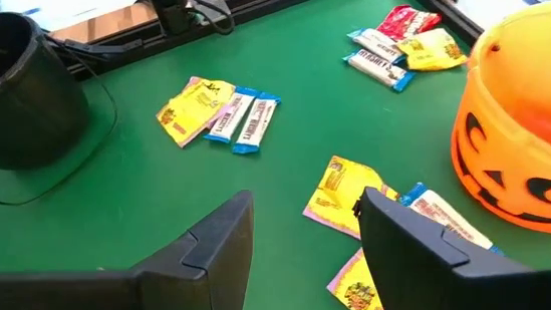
What distance is the orange bucket at pixel <534, 136> from the camera at (mm)? Number only.
Answer: 200
camera distance: the point at <131, 249> less than the point at <471, 14>?
Answer: yep
camera to the point at <346, 43> distance pls
Answer in mm. Number only.
Answer: 473
What's the depth to the point at <96, 103> (mm)? Number only.
Answer: 489
Identify whichever of the point at <485, 110> and the point at <241, 131> lies farther from the camera.
Answer: point at <241, 131>
In this picture, how far from the camera is the point at <257, 135> (mm)? Number only.
Answer: 395
If you stretched a string from the orange bucket at pixel <534, 136> straight to the point at <257, 135>, how long would it be (mm)? Number only.
Answer: 269
how far the point at <346, 43> from the point at <471, 14>
Answer in mm. Number only.
Answer: 176
